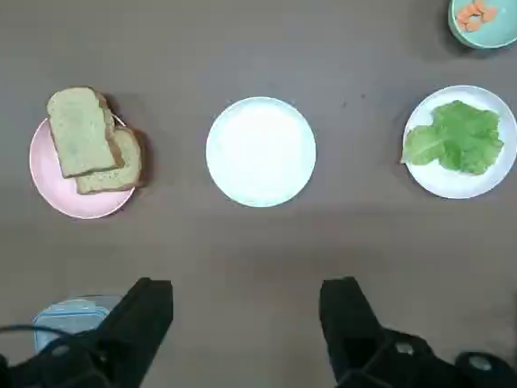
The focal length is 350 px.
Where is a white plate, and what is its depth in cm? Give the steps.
Pixel: (261, 144)
Opposite edges: (206, 152), (315, 152)
Apparent size = 315 − 206 = 109 px
Actual size ≈ 18.3 cm
Depth = focal length × actual size ÷ apparent size = 350 × 18.3 ÷ 109 = 58.8 cm
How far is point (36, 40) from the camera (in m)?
0.612
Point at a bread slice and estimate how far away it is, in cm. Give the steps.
Pixel: (81, 120)
Opposite edges: (73, 87), (92, 170)
Apparent size = √((92 − 73)² + (170 − 87)²) = 85 px
Actual size ≈ 14.0 cm
Depth = focal length × actual size ÷ apparent size = 350 × 14.0 ÷ 85 = 57.6 cm
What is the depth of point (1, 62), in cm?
62.0
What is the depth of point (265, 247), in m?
0.620
